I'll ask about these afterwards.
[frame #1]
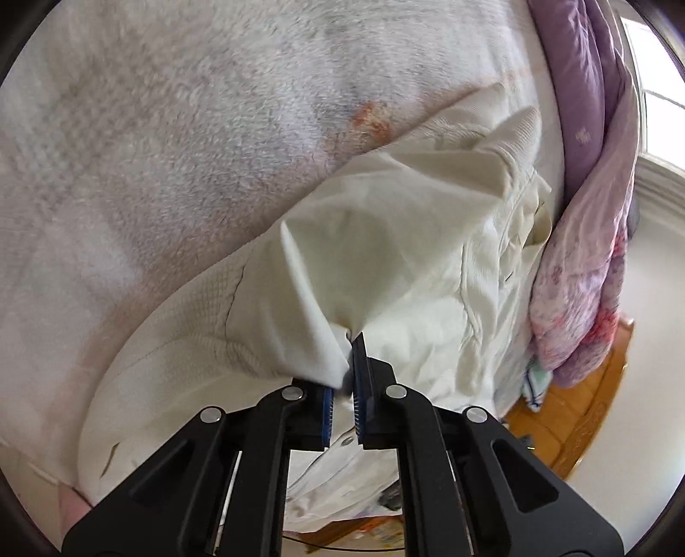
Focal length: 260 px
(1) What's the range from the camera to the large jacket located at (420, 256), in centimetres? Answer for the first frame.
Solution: 13.5
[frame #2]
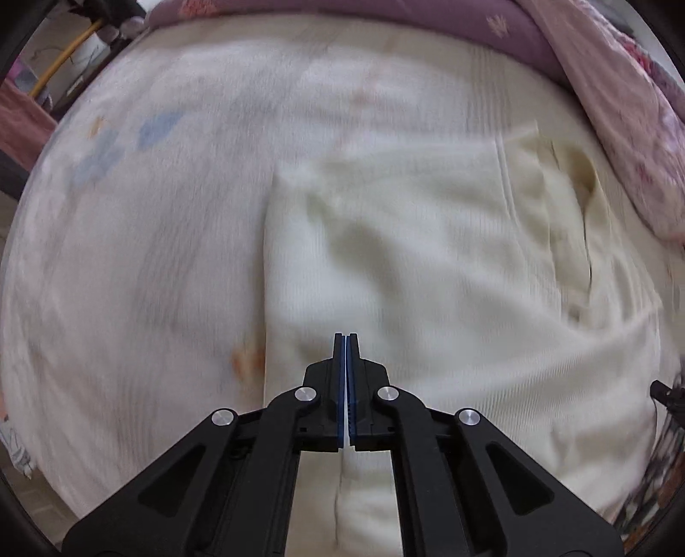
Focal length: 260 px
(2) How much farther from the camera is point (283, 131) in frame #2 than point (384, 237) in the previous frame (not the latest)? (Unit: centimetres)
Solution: 5.2
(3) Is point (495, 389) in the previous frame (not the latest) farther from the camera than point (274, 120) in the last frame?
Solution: Yes.
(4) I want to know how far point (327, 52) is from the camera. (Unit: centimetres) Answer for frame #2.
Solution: 20.8
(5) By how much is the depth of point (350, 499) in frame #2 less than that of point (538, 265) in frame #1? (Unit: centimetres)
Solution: 32.6
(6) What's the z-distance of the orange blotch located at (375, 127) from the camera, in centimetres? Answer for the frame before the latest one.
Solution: 15.6
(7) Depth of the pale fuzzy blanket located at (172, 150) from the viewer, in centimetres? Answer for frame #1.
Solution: 9.9
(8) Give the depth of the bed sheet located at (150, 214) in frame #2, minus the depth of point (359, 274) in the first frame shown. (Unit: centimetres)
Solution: 3.1
